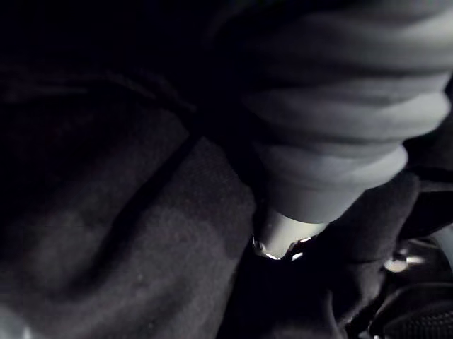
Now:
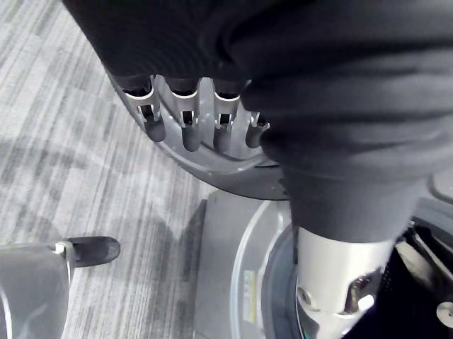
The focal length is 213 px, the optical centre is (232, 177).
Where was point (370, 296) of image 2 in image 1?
moved
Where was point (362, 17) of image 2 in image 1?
on the gripper
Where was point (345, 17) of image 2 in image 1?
on the gripper
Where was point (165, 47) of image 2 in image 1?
on the gripper
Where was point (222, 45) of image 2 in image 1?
on the gripper
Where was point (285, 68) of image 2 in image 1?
on the gripper
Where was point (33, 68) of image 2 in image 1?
out of view
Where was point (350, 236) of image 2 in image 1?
on the gripper
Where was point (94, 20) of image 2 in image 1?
on the gripper
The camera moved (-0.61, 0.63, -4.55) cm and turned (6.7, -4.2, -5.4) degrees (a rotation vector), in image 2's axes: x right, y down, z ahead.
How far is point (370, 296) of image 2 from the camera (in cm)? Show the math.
Match in image 1: it moved, so can't triangulate
Estimated depth ≈ 10.0 cm
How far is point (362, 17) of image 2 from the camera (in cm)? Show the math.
Match in image 1: it moves with the camera, so can't triangulate
Estimated depth ≈ 3.8 cm
